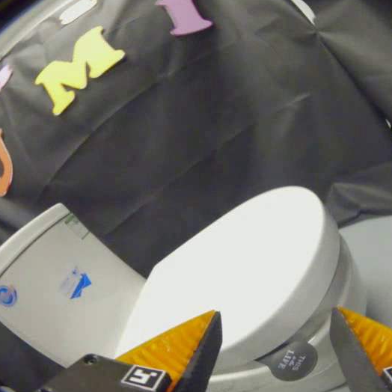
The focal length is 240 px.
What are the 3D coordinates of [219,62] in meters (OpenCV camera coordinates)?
(0.036, -0.616, 0.832)

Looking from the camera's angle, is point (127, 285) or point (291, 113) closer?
point (127, 285)

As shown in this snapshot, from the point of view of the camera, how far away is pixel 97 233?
110.0cm

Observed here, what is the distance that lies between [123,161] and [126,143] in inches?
3.49

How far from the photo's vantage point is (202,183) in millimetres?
1015

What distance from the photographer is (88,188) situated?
1.03 meters

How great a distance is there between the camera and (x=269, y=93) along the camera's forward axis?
2.737 ft

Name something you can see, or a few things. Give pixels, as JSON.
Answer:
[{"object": "toilet", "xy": [54, 297]}]

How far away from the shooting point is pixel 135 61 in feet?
2.71

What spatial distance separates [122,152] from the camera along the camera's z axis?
0.97 metres

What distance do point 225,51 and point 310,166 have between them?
0.66 m

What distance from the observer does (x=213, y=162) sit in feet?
3.23

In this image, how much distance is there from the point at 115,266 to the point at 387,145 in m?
1.02

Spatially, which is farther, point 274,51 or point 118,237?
point 118,237

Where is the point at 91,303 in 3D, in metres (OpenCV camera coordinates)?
(-0.249, 0.244, 0.437)

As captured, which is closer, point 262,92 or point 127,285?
point 127,285

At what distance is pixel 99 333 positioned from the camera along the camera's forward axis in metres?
0.40

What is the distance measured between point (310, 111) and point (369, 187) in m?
0.42
